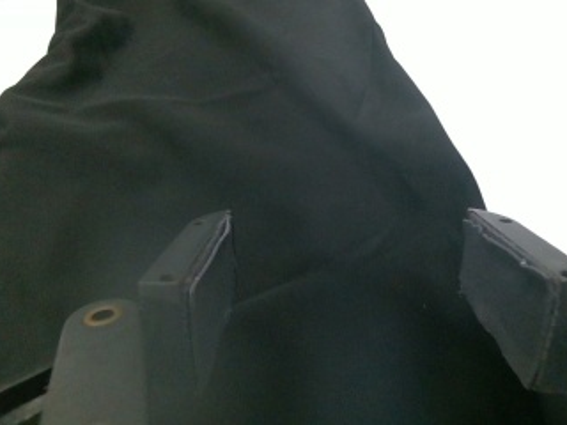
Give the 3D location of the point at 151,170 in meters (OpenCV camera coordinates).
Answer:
(-0.057, -0.018, 0.173)

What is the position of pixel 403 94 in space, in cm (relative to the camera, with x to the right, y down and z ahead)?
(5.4, -5.3, 16.8)

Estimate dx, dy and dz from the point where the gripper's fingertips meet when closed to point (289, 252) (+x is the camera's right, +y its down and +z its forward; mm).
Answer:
(-15, 7, 22)

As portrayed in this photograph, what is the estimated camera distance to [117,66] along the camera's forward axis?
0.212 meters

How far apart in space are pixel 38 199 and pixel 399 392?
167mm

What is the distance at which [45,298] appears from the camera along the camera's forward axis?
151 millimetres

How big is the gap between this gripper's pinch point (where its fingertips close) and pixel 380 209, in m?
0.029

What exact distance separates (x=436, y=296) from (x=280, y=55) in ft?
0.439

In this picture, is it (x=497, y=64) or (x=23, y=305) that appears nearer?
(x=23, y=305)

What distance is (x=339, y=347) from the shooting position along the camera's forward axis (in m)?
0.103

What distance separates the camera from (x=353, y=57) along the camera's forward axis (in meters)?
0.185

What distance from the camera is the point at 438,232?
0.121 m

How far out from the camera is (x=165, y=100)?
0.189 m

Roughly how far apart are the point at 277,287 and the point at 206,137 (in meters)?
0.080

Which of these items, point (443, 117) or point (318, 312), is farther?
point (443, 117)

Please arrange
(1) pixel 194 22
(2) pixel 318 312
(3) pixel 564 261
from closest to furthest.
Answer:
(3) pixel 564 261
(2) pixel 318 312
(1) pixel 194 22

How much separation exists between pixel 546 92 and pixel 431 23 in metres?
0.076

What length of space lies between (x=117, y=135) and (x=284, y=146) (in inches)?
3.12

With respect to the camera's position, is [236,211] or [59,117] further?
[59,117]

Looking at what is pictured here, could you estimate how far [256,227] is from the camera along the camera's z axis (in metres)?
0.146

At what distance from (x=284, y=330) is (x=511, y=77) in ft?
0.533

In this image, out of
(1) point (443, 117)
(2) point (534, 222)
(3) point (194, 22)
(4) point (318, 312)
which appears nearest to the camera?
(4) point (318, 312)

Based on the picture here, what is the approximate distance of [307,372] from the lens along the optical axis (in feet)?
0.331

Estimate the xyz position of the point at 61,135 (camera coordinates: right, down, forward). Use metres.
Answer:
(-0.104, -0.036, 0.188)

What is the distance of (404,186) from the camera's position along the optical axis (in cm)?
13.9

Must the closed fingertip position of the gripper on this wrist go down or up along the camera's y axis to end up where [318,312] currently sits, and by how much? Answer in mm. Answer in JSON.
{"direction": "down", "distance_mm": 23}

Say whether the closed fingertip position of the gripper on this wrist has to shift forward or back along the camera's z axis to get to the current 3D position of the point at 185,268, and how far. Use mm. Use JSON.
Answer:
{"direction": "back", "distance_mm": 39}
